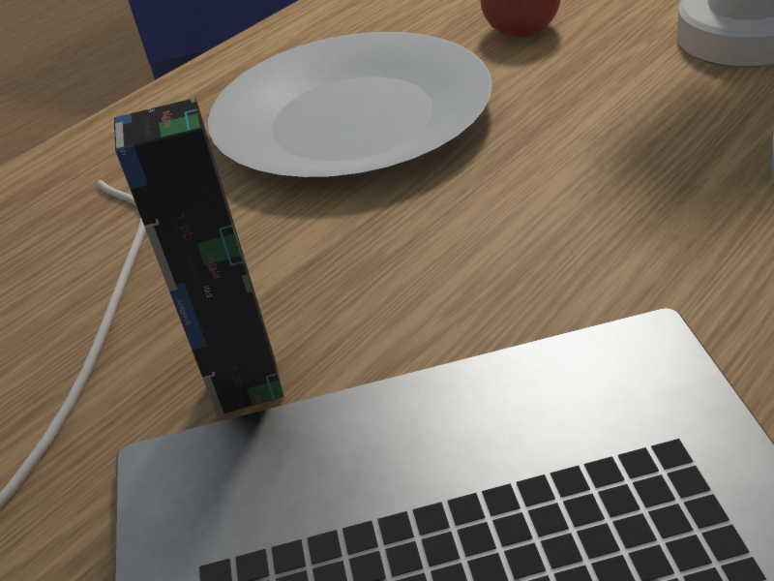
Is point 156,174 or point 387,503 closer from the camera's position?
point 156,174

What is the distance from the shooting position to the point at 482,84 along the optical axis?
2.591 feet

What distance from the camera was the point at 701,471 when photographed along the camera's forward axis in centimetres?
46.8

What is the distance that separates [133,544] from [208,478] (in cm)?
5.3

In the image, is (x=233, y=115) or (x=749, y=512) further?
(x=233, y=115)

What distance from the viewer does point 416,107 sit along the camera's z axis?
81.0cm

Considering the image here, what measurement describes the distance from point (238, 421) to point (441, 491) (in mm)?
135

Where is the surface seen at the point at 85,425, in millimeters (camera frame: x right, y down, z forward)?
(-191, 86, 569)

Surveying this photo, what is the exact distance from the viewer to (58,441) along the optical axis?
22.14 inches

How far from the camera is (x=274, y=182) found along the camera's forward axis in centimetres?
75.5

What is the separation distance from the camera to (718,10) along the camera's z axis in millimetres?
800

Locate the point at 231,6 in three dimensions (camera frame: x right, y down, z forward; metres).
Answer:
(-0.308, -0.564, 1.782)

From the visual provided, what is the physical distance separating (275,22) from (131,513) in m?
0.66

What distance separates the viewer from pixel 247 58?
0.94m

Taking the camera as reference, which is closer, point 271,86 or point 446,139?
point 446,139

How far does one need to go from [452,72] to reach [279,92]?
0.17 m

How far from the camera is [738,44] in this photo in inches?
30.65

